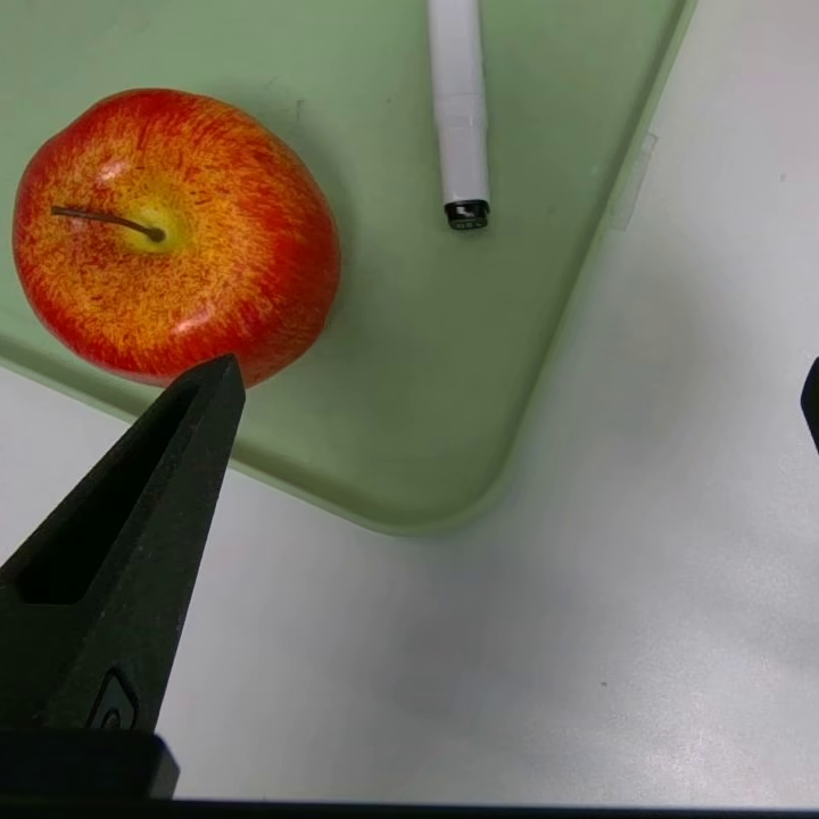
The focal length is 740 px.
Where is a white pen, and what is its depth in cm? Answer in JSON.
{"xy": [457, 83], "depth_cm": 21.6}
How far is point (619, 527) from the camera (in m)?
0.219
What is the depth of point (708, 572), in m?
0.214
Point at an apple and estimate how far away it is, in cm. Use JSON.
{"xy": [174, 240], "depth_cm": 17.7}
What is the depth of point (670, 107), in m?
0.221
